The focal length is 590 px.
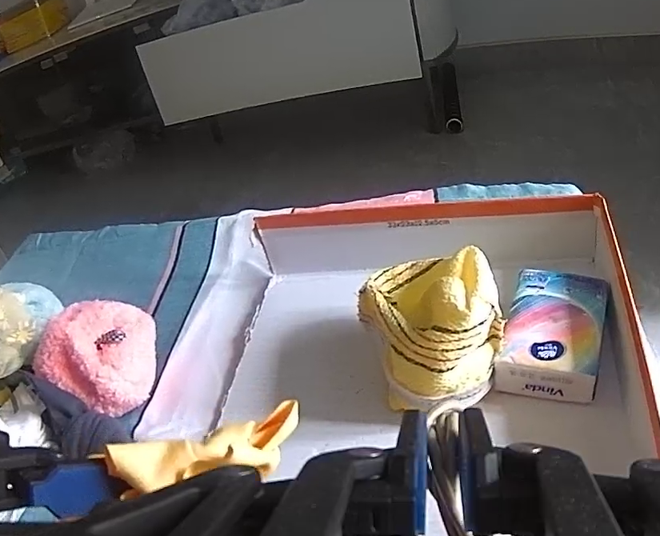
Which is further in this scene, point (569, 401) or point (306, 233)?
point (306, 233)

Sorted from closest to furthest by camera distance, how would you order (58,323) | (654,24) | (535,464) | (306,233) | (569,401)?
(535,464) → (569,401) → (58,323) → (306,233) → (654,24)

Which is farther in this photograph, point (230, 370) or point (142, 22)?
point (142, 22)

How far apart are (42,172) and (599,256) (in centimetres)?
192.9

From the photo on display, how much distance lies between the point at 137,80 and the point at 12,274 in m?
1.03

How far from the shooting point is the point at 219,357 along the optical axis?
386 mm

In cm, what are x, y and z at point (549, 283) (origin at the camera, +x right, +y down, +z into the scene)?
(12.0, 0.8, 31.4)

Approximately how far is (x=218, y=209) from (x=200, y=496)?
1307 millimetres

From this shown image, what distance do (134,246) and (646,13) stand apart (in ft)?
4.98

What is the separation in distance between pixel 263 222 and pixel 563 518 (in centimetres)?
35.0

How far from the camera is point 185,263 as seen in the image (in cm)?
48.0

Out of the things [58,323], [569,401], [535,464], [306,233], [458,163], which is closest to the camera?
[535,464]

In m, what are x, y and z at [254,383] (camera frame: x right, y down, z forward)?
(-0.046, 0.068, 0.351)

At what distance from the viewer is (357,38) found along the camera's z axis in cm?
114.0

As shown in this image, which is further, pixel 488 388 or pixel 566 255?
pixel 566 255

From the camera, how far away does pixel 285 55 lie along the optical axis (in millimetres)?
1187

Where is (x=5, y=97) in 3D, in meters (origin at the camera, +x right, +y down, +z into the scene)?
(-0.961, -0.485, 1.501)

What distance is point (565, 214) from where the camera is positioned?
1.131ft

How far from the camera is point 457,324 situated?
0.835 ft

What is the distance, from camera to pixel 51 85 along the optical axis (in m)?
1.51

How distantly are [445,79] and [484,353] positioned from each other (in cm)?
134.9

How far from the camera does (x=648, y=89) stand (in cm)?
131.6

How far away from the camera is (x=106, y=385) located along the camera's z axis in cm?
33.4
